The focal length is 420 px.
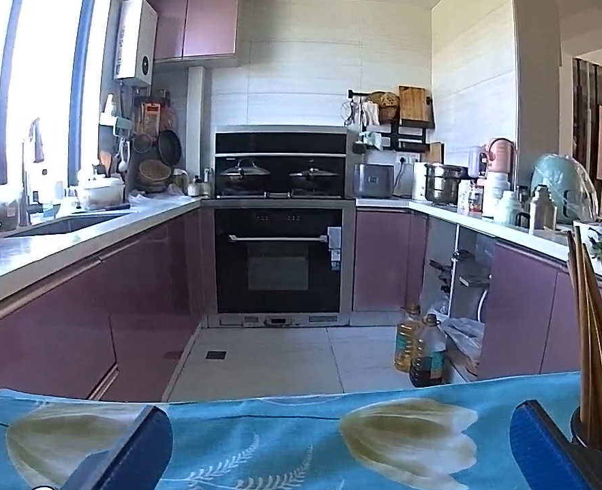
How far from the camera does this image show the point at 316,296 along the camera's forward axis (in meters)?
2.488

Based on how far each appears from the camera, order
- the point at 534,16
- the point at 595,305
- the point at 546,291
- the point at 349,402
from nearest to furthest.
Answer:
the point at 595,305, the point at 349,402, the point at 546,291, the point at 534,16

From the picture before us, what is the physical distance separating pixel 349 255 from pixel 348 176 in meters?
0.549

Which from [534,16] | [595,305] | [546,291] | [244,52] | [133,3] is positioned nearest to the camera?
[595,305]

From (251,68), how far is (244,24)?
35.5 centimetres

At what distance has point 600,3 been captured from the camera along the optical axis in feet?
6.359

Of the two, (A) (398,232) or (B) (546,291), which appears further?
(A) (398,232)

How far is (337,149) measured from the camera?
273.2 centimetres

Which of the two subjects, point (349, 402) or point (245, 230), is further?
point (245, 230)

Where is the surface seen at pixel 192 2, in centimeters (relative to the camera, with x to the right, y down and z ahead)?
(-74.9, -162.3, 240.5)

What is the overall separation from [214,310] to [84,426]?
86.35 inches

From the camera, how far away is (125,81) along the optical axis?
2.266 m

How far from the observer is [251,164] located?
8.554ft

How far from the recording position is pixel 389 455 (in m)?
0.310

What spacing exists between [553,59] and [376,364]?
1787mm

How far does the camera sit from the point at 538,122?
1.689 meters

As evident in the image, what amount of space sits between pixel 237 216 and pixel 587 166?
2935 millimetres

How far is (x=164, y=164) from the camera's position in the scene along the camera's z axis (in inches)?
106.18

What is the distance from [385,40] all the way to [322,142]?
0.932m

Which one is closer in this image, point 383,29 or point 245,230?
point 245,230

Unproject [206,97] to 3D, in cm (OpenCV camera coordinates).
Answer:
(-66.9, -103.2, 275.9)

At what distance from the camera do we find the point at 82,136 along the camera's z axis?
6.790 ft

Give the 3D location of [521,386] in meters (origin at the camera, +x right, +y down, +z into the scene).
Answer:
(0.234, 0.147, 0.384)
